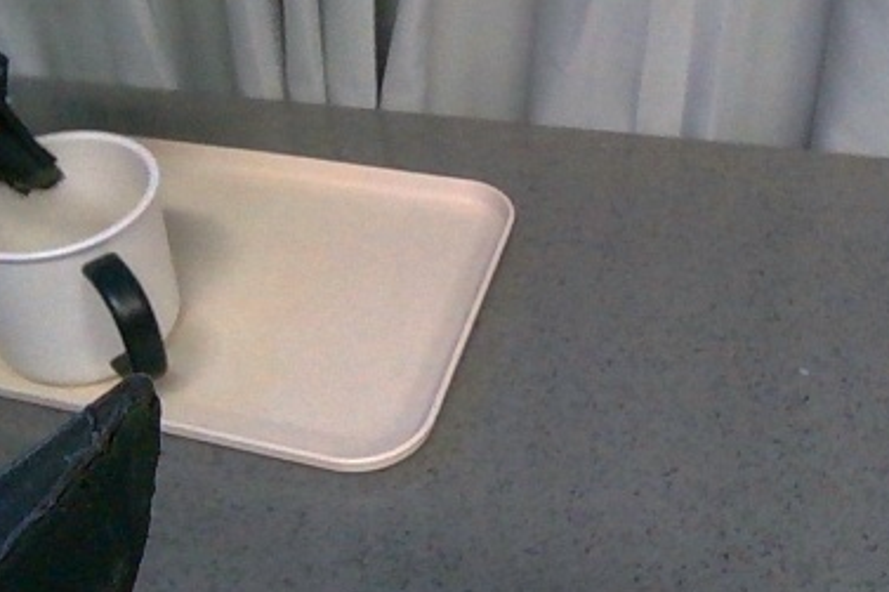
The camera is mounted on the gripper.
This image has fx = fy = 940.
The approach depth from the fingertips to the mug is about 249 millimetres.
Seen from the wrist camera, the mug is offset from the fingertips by 186 millimetres left.
